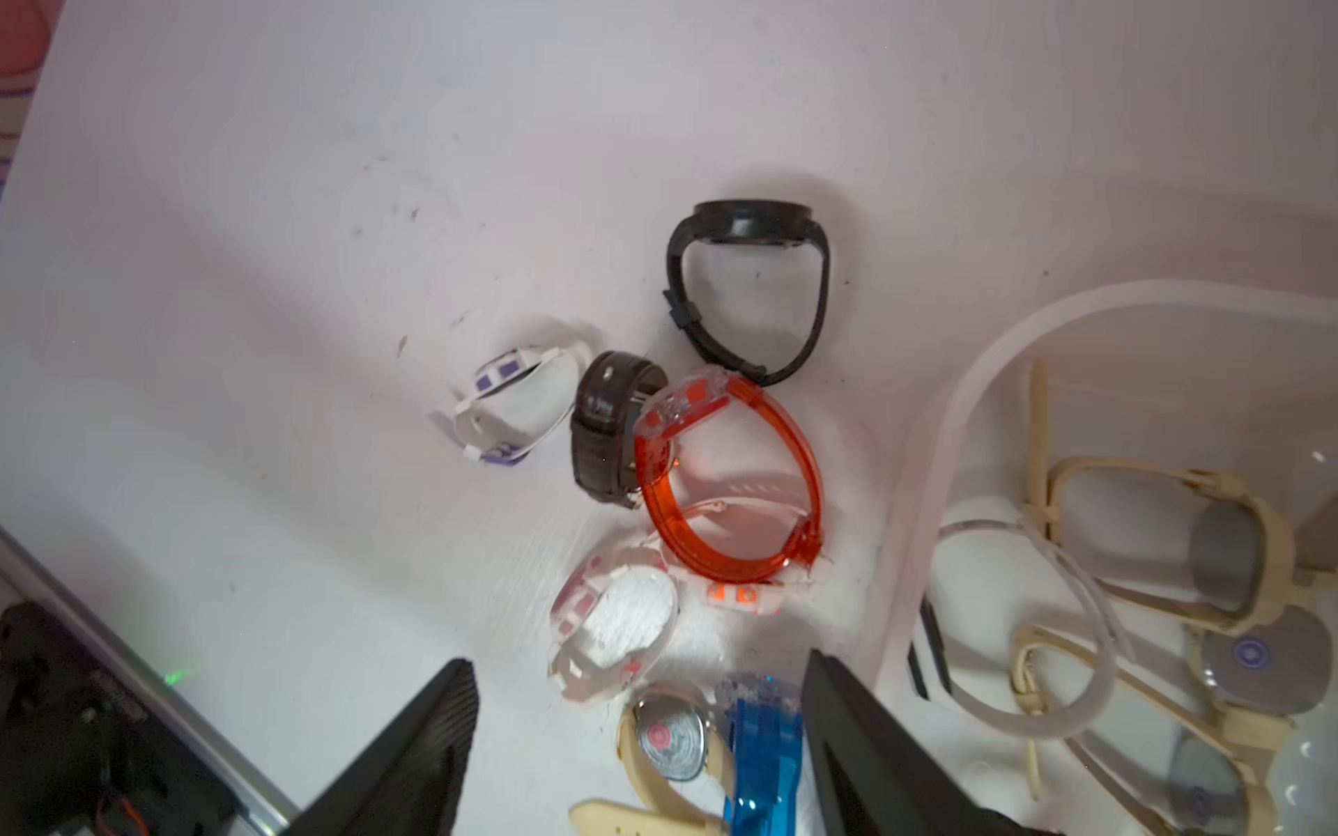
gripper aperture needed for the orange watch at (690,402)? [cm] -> 6.5 cm
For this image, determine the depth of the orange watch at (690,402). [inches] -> 6.6 in
